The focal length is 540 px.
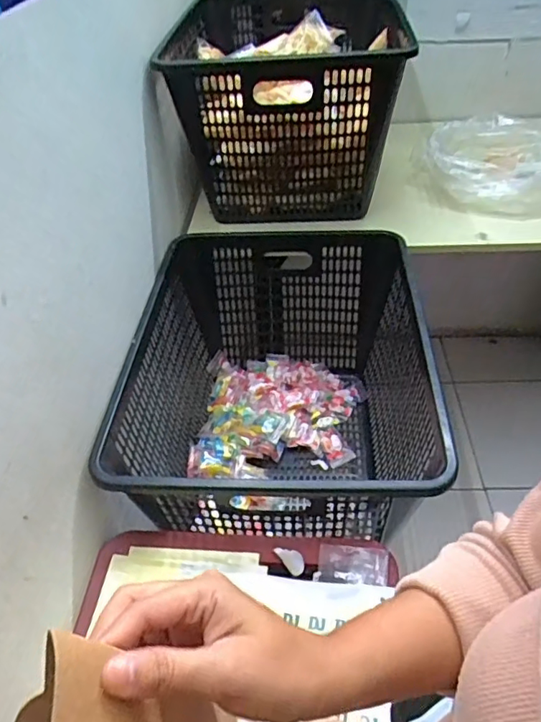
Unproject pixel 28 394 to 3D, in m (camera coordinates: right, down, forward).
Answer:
(-0.234, 0.032, 0.523)

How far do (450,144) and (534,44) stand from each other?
0.415m

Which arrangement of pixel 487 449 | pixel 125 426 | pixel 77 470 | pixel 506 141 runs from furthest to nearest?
pixel 487 449
pixel 506 141
pixel 125 426
pixel 77 470

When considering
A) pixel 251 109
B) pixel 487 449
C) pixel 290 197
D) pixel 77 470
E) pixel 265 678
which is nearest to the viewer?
pixel 265 678

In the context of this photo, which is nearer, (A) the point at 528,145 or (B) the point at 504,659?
(B) the point at 504,659

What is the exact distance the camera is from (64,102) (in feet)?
1.991

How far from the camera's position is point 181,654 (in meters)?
0.229

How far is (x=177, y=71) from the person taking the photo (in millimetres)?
868

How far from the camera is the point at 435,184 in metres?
1.120

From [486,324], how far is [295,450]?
49.71 inches

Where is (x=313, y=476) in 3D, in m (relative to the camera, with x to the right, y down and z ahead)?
(0.079, 0.212, 0.997)

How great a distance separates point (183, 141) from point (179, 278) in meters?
0.248

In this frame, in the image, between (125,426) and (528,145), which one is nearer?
(125,426)

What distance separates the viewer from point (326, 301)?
1.111 metres

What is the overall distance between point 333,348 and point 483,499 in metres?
0.743

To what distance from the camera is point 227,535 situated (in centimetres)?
71.2

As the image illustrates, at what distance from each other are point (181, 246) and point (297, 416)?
0.394 meters

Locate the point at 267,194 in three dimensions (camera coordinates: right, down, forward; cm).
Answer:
(-0.5, -32.7, 106.5)

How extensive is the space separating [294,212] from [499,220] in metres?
0.400

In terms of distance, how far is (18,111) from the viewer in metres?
0.509

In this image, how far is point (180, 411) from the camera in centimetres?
98.0

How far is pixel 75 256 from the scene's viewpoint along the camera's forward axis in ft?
2.132

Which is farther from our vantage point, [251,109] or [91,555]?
[251,109]
